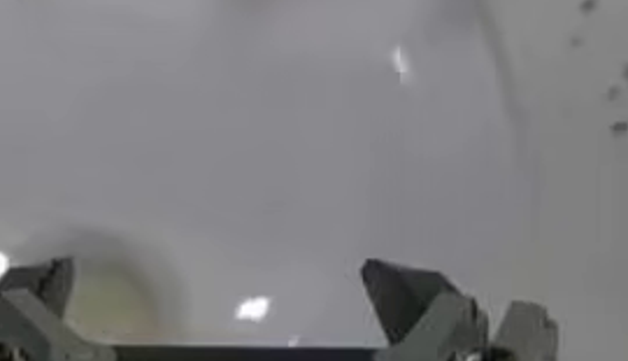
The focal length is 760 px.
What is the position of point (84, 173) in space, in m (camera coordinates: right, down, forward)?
(-0.107, -0.003, 0.345)

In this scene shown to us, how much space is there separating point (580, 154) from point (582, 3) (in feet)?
0.25

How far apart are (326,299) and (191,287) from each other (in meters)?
0.07

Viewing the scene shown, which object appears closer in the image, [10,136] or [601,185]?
[10,136]

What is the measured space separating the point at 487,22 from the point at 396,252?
124 millimetres

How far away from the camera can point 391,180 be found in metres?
0.38

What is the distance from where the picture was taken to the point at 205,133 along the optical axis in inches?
14.14

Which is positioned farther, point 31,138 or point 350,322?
point 350,322

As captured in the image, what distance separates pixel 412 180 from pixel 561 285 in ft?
0.32

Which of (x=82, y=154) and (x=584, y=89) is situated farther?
(x=584, y=89)

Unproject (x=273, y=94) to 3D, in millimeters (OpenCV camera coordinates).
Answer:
(-20, -41, 366)

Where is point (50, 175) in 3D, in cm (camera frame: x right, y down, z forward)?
(-12.3, -0.2, 34.1)

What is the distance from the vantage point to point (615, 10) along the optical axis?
1.353ft

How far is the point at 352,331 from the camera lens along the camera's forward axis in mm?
386

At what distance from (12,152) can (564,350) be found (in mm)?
290

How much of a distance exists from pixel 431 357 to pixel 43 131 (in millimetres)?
233

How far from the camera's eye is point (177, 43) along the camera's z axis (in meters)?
0.35

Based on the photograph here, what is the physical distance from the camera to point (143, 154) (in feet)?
1.16

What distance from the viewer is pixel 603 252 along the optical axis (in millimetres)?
420

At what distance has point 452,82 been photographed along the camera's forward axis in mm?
382

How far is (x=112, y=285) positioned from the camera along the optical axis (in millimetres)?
353
